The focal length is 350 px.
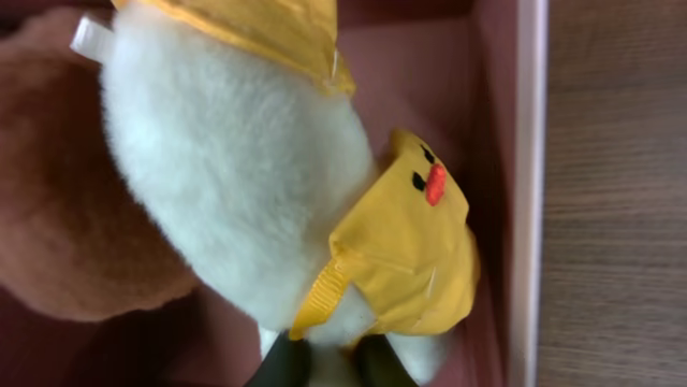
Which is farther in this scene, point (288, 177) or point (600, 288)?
point (600, 288)

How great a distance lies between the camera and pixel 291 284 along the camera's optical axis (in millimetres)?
80

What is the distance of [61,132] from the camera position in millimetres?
114

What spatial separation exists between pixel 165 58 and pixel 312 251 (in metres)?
0.05

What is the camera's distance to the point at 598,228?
0.15 metres

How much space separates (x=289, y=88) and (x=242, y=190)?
0.082ft

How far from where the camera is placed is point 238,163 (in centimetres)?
7.7

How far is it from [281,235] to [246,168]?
0.67 inches

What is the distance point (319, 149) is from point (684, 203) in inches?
6.15

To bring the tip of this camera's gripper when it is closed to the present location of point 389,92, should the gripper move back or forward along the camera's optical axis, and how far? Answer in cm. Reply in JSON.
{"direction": "forward", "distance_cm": 6.8}

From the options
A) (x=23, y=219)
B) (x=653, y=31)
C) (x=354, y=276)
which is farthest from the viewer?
(x=653, y=31)

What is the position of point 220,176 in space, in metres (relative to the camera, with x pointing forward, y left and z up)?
(0.077, 0.027, 0.003)

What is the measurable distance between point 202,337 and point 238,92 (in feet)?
0.59

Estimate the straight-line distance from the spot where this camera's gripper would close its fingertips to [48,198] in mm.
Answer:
105

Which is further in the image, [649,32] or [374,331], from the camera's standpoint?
[649,32]

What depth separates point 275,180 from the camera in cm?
7.8

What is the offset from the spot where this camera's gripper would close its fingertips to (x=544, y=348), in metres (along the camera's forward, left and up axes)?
(0.064, -0.094, -0.037)

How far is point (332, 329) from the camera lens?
0.08 meters

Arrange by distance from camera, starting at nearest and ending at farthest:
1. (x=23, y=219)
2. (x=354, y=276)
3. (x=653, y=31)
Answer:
(x=354, y=276), (x=23, y=219), (x=653, y=31)

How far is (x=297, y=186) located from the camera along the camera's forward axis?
0.258 ft

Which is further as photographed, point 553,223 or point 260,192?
point 553,223

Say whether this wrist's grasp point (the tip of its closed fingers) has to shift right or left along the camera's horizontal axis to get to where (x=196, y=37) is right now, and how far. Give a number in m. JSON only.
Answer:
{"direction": "left", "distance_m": 0.030}

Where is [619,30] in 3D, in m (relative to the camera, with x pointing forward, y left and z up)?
(0.137, -0.111, 0.064)

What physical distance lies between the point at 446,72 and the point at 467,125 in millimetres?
25

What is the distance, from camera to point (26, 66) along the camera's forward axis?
0.368 feet

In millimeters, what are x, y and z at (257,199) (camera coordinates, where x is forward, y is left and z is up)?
(78, 19, -2)

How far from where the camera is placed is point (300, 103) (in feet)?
0.26
